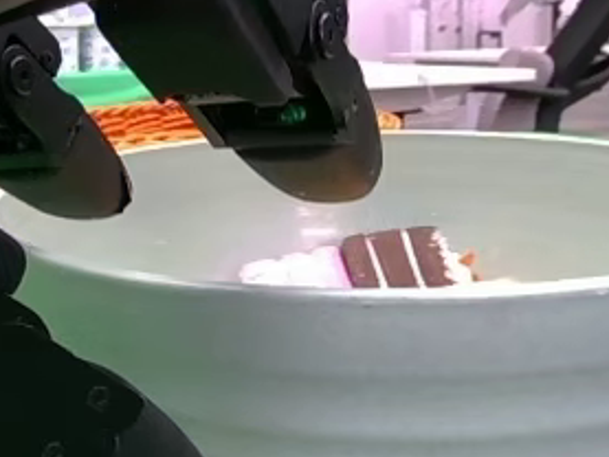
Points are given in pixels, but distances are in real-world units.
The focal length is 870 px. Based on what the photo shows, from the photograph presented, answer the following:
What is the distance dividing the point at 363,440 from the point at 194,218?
0.462ft

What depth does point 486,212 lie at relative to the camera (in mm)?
269

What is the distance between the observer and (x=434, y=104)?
1375mm

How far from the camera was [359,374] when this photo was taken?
0.369 feet

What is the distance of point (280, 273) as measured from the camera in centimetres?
25.7

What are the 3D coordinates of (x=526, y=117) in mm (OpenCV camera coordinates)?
(467, -238, 1862)

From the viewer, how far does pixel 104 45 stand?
42.12 inches

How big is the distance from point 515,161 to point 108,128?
13.26 inches

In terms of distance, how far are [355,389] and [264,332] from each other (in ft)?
0.04

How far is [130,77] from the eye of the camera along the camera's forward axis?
3.413 ft

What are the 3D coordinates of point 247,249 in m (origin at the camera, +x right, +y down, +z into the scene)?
(-0.017, 0.006, 0.256)

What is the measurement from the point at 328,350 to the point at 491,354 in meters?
0.02

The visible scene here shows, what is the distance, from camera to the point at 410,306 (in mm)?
108

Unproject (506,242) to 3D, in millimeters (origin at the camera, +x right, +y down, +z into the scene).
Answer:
(59, 4, 259)

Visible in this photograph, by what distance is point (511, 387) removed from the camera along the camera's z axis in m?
0.11

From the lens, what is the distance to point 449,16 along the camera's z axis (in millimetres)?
6016
